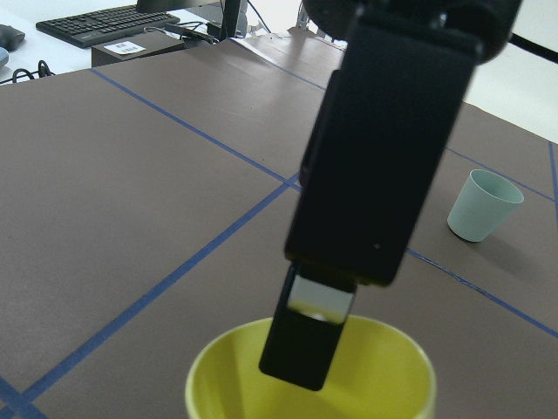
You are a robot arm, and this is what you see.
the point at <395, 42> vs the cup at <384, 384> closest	the point at <395, 42>
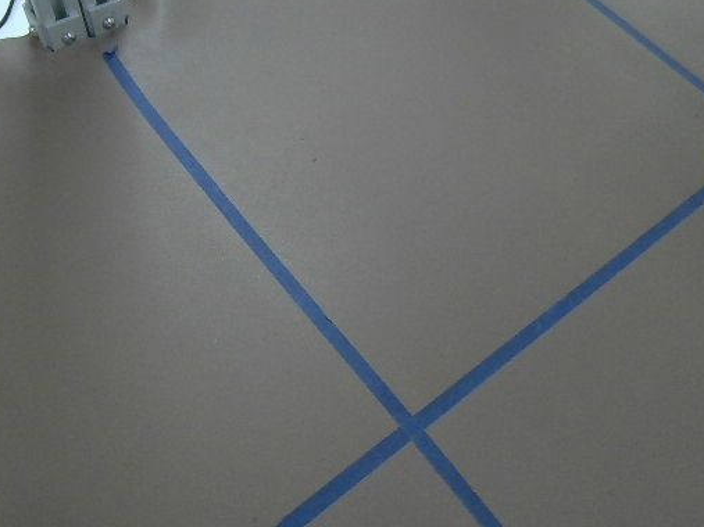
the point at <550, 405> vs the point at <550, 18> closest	the point at <550, 405>
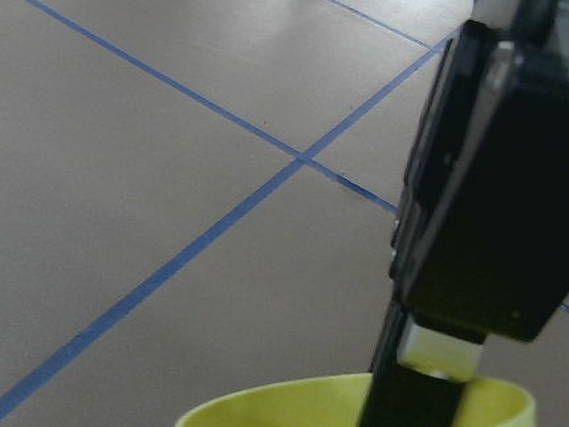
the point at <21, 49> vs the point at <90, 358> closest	the point at <90, 358>
